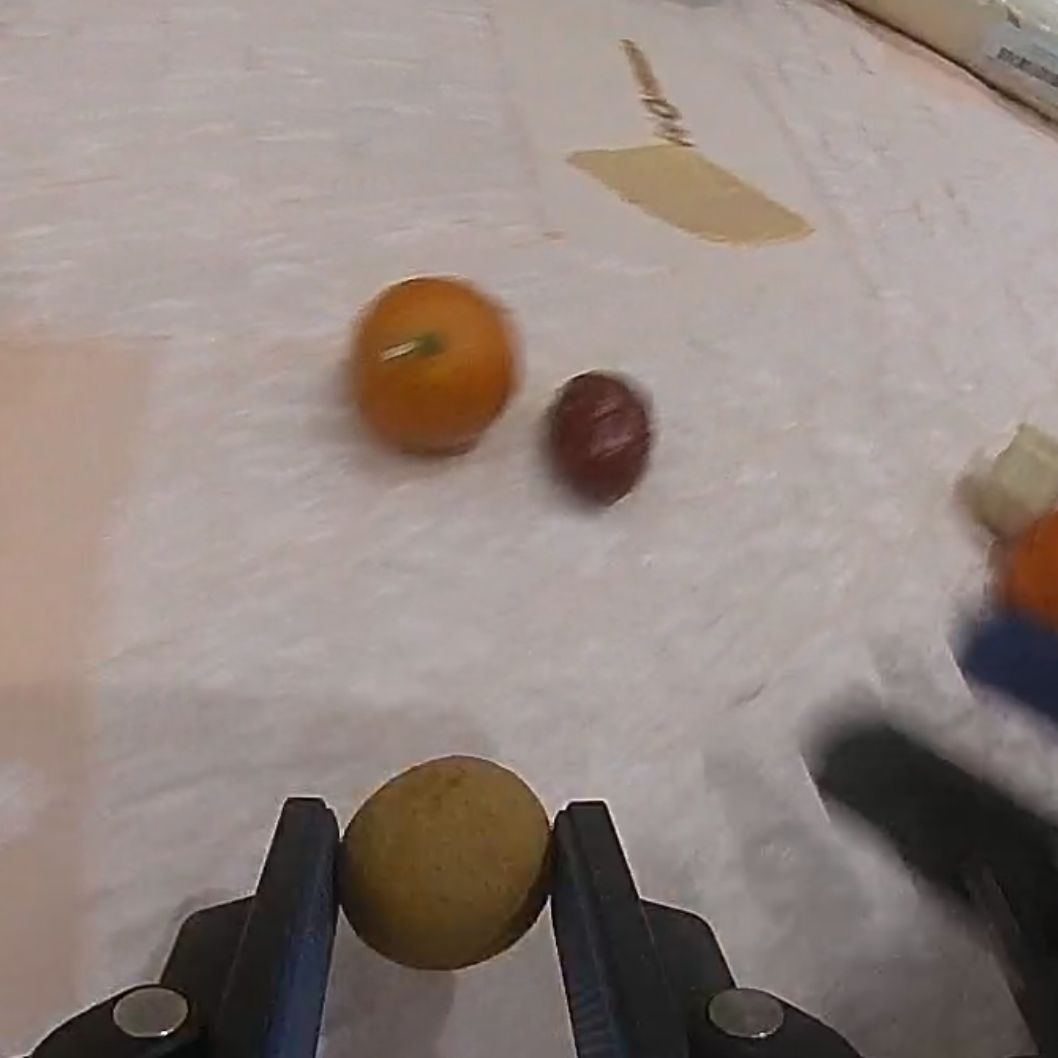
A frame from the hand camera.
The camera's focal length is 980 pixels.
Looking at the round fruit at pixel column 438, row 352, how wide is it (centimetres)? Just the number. 3.1
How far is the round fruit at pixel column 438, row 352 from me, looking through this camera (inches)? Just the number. 6.8
